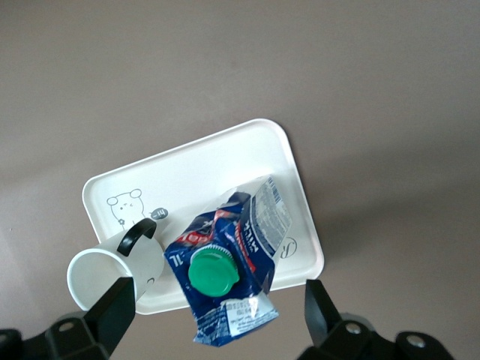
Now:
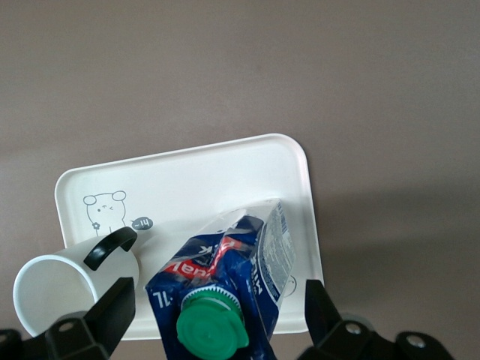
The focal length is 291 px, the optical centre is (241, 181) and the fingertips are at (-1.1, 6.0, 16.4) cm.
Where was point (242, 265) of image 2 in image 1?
[228, 226]
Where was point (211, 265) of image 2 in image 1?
[210, 233]
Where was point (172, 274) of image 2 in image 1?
[182, 242]
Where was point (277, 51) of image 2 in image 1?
[247, 46]
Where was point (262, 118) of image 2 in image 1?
[244, 107]
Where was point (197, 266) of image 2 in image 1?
[201, 235]
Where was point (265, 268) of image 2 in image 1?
[260, 232]
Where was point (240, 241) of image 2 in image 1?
[229, 211]
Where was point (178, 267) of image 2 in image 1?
[186, 237]
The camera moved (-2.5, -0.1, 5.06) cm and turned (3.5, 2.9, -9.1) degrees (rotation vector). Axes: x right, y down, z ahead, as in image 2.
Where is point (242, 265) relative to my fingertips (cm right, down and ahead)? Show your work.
In image 1: (228, 226)
Lens distortion: small
With the camera's turn undone = (228, 226) rotated by (-3.5, -2.9, 9.1) degrees = (205, 241)
Shift in x = 205 - 242 = -37 px
Pixels from centre = 205 - 241 = -36 px
Depth = (focal length * move right - pixels from centre * move ahead) / shift = (291 * (-2.5) - (-36) * 5.06) / (-37) = (-727.5 - (-182.16)) / (-37) = -545.34 / (-37) = 14.7 cm
Right of the camera = (x - centre x) * depth / focal length = (242 - 241) * 14.7 / 291 = 0.1 cm
Down from the camera = (y - centre y) * depth / focal length = (265 - 181) * 14.7 / 291 = 4.2 cm
From the fingertips = (right, down, depth) - fingertips = (0.1, 4.2, 14.7) - (-1.1, 6.0, 16.4) = (1.2, -1.8, -1.7) cm
Is that point where the fingertips would close? no
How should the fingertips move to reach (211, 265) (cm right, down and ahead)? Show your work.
In image 1: (210, 233)
Lens distortion: small
With the camera's turn undone = (210, 233) rotated by (-3.5, -2.9, 9.1) degrees = (185, 245)
Shift in x = 185 - 211 = -26 px
Pixels from centre = 185 - 241 = -56 px
Depth = (focal length * move right - pixels from centre * move ahead) / shift = (291 * (-2.5) - (-56) * 5.06) / (-26) = (-727.5 - (-283.36)) / (-26) = -444.14 / (-26) = 17.1 cm
Right of the camera = (x - centre x) * depth / focal length = (211 - 241) * 17.1 / 291 = -1.8 cm
Down from the camera = (y - centre y) * depth / focal length = (265 - 181) * 17.1 / 291 = 4.9 cm
From the fingertips = (right, down, depth) - fingertips = (-1.8, 4.9, 17.1) - (-1.1, 6.0, 16.4) = (-0.7, -1.1, 0.7) cm
Is that point where the fingertips would close? maybe
